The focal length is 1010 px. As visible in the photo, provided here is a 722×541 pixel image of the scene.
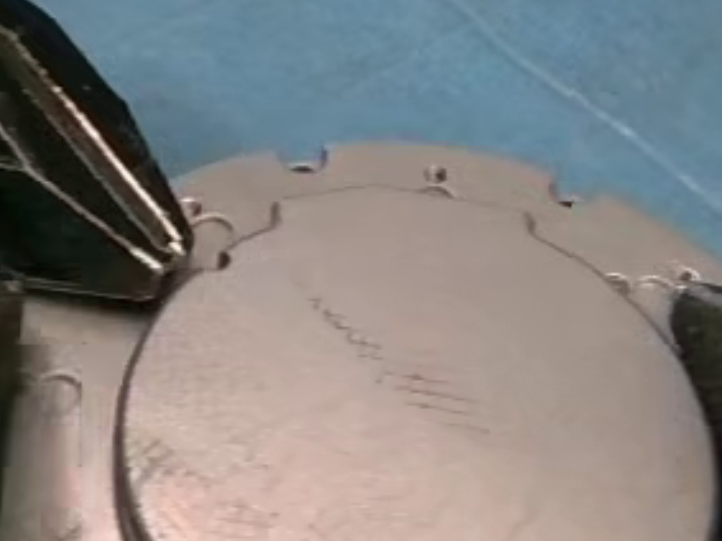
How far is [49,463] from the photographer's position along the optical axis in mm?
88

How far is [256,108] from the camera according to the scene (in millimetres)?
185

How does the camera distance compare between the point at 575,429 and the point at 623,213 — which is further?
the point at 623,213

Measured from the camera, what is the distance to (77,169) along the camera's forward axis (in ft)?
0.321

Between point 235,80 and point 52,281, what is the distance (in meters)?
0.097

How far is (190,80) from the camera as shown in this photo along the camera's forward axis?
0.618 feet

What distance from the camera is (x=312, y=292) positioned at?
0.098 meters

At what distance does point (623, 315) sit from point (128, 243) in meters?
0.048

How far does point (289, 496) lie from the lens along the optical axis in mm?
82

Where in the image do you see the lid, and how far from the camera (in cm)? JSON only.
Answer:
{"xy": [414, 468], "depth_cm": 8.5}

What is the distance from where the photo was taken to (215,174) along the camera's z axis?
0.112m

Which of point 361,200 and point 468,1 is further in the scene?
point 468,1

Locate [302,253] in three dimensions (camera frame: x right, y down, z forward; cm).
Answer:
(-0.6, -0.2, 10.1)

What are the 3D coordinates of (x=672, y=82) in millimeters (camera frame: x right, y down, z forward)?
(61, -37, 206)

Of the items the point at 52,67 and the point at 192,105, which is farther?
the point at 192,105

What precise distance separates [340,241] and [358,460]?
2.6 centimetres

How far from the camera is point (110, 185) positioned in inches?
3.90
